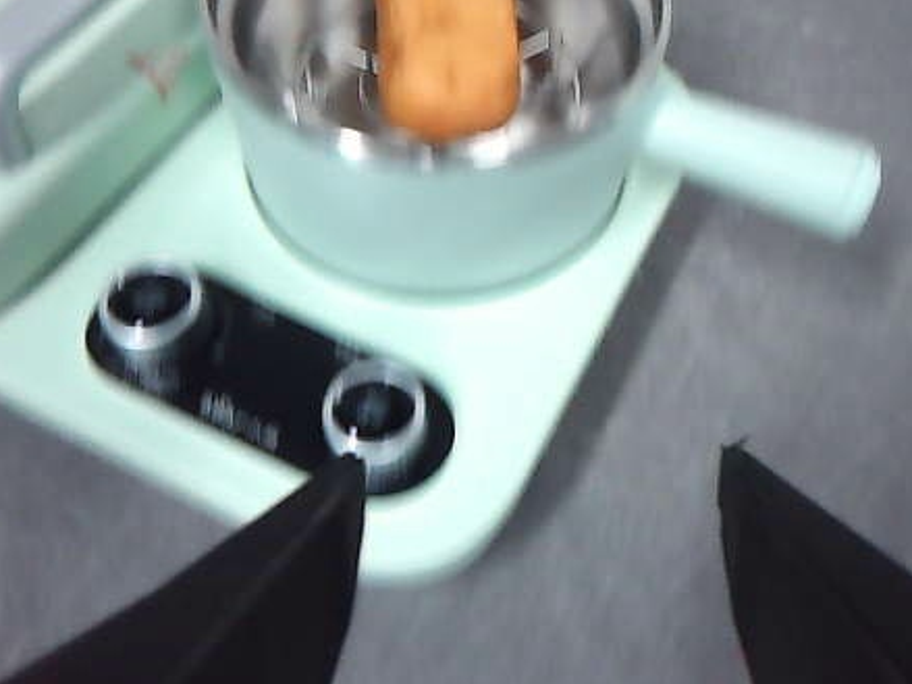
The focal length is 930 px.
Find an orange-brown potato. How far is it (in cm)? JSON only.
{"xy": [447, 36], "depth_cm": 32.1}
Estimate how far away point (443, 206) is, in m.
0.300
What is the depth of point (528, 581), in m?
0.351
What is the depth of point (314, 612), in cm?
10.1
